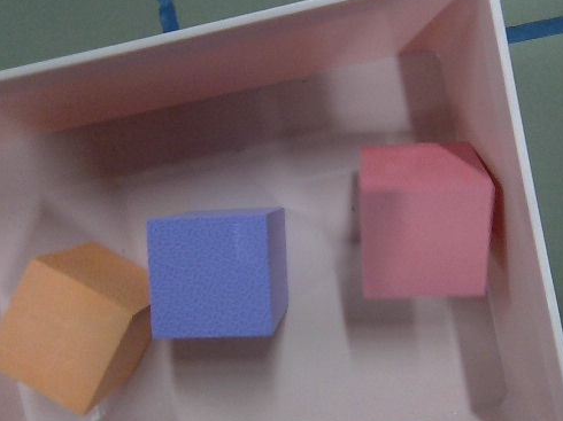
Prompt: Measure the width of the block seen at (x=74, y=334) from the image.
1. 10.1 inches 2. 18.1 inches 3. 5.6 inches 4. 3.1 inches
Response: 4.

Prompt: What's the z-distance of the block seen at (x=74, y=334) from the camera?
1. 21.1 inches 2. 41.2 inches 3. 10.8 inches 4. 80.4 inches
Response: 3.

